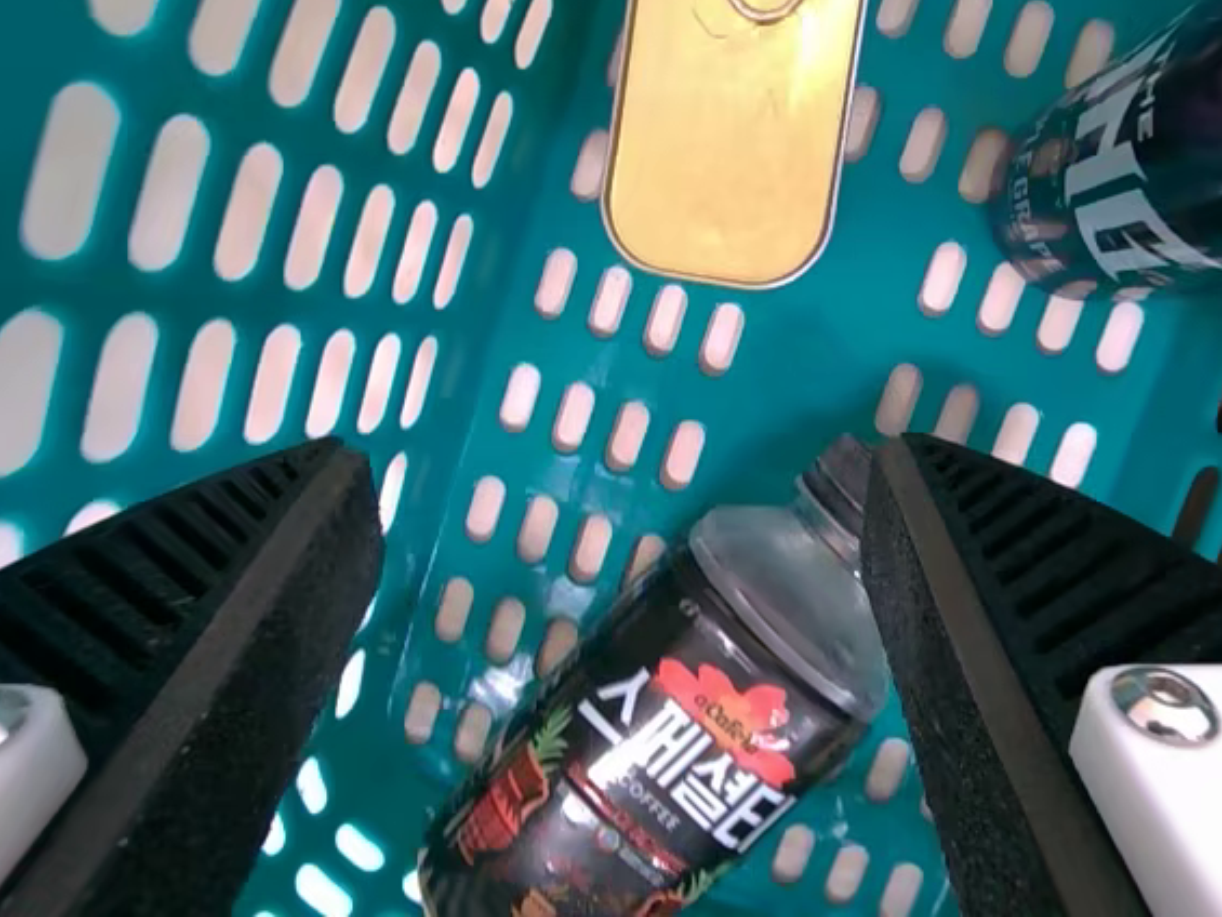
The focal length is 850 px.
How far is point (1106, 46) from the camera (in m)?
0.237
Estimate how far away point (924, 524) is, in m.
0.100
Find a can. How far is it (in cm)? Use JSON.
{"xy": [1179, 150], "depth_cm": 13.3}
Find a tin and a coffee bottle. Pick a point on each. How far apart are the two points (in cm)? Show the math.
Tin: pixel (740, 85), depth ≈ 20.0 cm
Coffee bottle: pixel (671, 734), depth ≈ 19.4 cm
Difference in the image plane ≈ 15.2 cm
Depth difference = 20.0 - 19.4 = 0.6 cm
Straight-line distance = √(difference in the image plane² + depth difference²) = √(15.2² + 0.6²) = 15.2 cm
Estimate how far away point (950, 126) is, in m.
0.243
